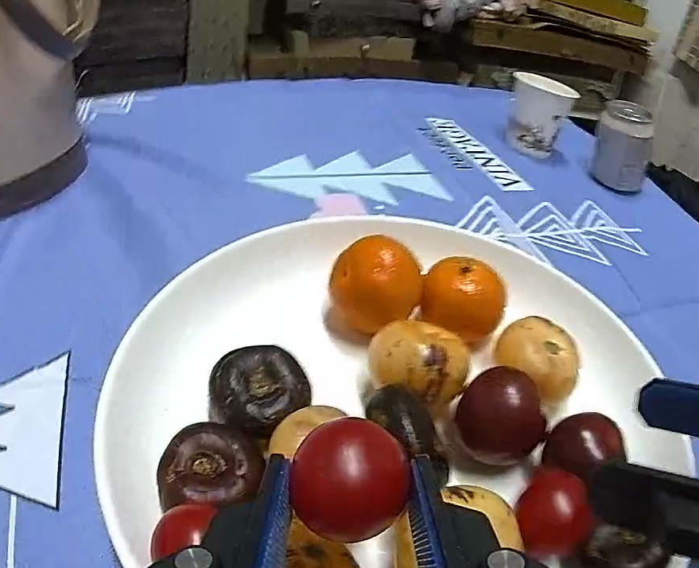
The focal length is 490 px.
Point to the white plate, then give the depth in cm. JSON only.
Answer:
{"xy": [221, 313], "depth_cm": 23.6}

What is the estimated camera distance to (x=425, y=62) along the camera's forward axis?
1.364m

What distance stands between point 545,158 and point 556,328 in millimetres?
356

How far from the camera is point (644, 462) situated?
0.617 feet

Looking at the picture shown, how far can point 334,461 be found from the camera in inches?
4.12

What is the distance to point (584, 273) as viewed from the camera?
1.110 ft

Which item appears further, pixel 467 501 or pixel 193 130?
pixel 193 130

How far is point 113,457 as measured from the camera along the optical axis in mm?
152

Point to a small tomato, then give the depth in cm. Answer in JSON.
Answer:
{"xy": [350, 480], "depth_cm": 10.2}

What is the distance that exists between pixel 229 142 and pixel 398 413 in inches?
14.13

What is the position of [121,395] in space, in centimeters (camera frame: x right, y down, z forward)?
(-9.0, 4.2, 17.3)

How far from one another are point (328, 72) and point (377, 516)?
1.373 meters

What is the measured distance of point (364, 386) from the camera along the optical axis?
0.225m

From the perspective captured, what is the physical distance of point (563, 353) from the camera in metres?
0.213

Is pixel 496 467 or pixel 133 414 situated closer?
pixel 133 414

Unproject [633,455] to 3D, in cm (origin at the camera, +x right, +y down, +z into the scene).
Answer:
(13.7, 7.8, 19.6)

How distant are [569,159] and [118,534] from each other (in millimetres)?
568

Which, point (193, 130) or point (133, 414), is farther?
point (193, 130)

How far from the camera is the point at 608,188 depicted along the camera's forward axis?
1.574 ft
